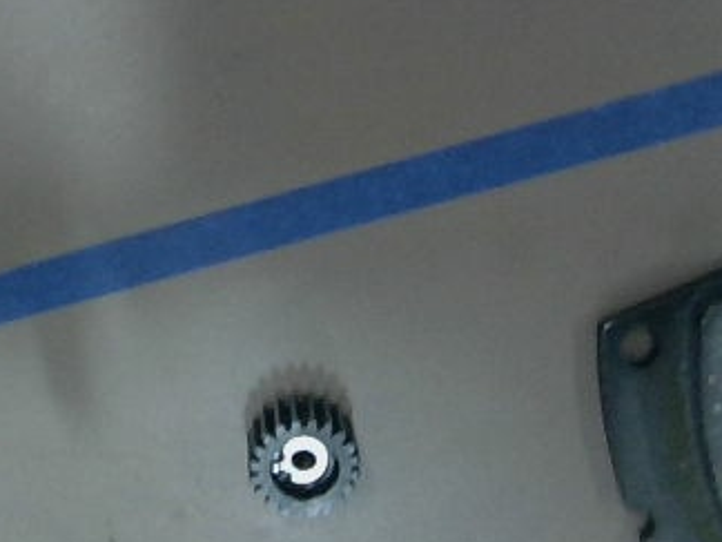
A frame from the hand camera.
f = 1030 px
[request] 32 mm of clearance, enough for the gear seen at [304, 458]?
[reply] Yes.
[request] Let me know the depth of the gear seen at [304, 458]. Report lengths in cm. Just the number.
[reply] 20.4
